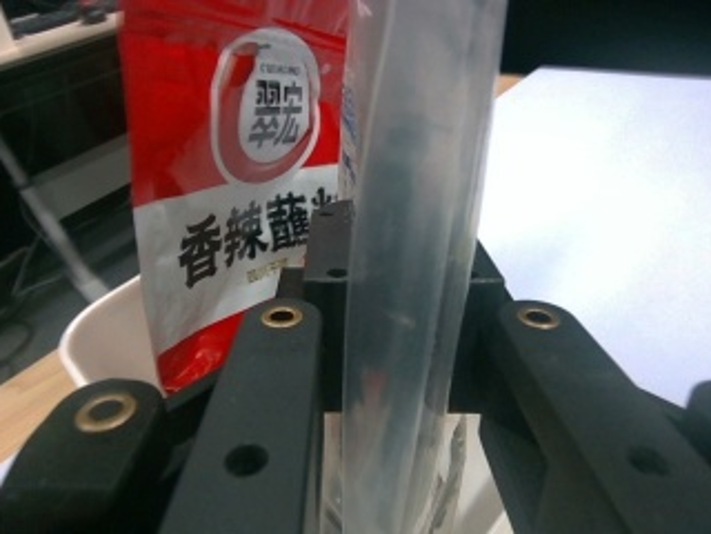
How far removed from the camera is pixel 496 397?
82 millimetres

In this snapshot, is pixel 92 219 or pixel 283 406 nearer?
pixel 283 406

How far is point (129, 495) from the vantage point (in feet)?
0.173

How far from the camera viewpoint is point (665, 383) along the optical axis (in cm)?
23.8

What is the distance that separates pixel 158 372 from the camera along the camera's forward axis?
17.7cm

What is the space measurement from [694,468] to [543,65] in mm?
692

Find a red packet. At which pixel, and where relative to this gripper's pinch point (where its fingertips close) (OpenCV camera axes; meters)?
(216, 167), offset (-0.056, -0.032, 0.072)

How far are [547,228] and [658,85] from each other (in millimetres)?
312

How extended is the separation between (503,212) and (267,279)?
22.8cm

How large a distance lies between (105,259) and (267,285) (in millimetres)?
1607

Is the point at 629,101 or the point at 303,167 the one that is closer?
the point at 303,167

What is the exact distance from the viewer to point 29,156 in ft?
4.192

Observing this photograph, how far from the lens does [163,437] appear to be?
62 millimetres

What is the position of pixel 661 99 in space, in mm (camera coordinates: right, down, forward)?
(320, -176, 502)

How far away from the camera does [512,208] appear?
15.15 inches

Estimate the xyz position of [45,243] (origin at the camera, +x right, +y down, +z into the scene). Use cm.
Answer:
(-97.1, -7.3, 149.8)

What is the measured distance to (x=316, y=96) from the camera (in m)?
0.223

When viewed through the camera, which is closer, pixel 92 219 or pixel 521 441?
pixel 521 441
